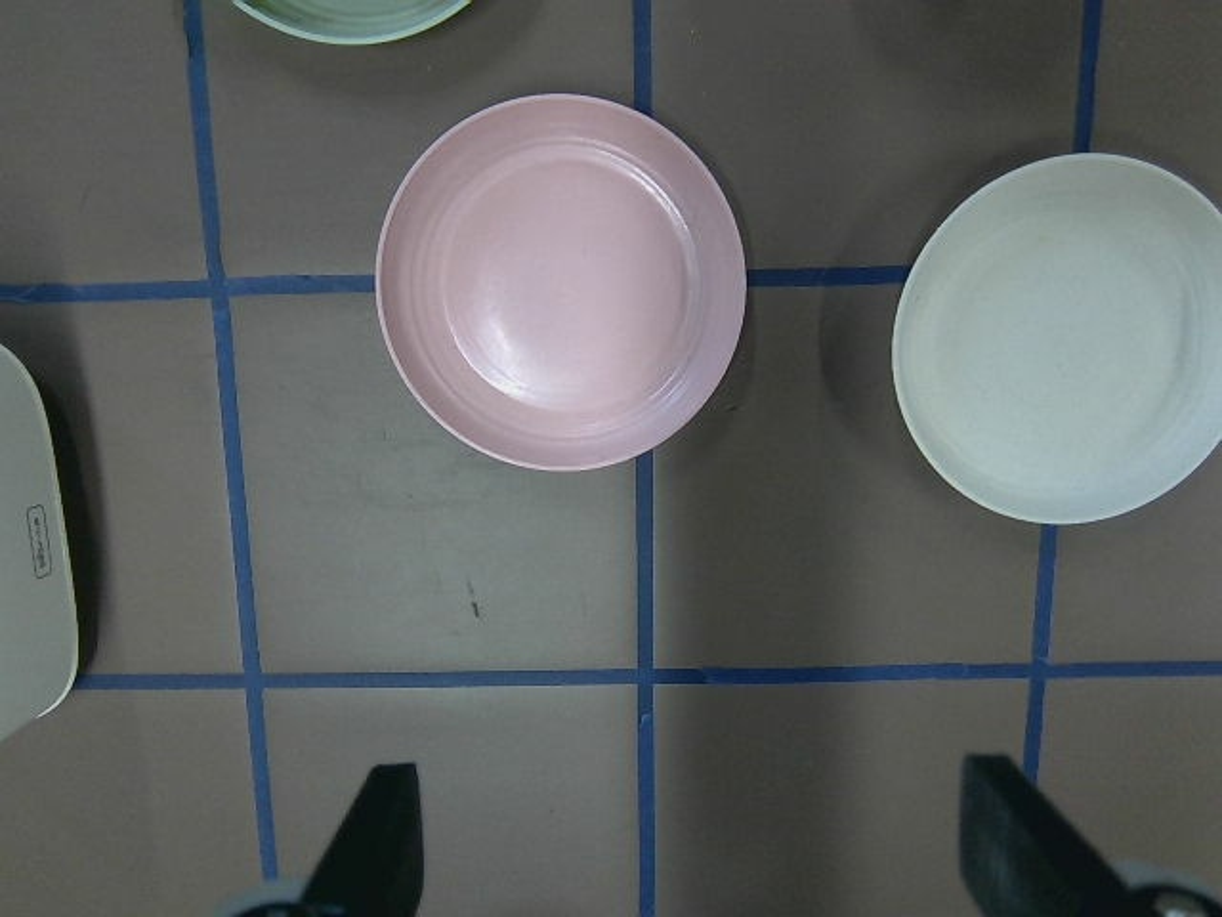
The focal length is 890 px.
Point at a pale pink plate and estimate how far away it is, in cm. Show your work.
Pixel: (558, 281)
Edges: (561, 94), (561, 470)
Apparent size = 470 − 94 = 376 px
True size ≈ 20.6 cm
Distance = focal length × true size ÷ apparent size = 890 × 20.6 ÷ 376 = 48.8 cm
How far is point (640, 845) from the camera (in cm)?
58.1
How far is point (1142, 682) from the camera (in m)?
0.55
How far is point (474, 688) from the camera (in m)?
0.56
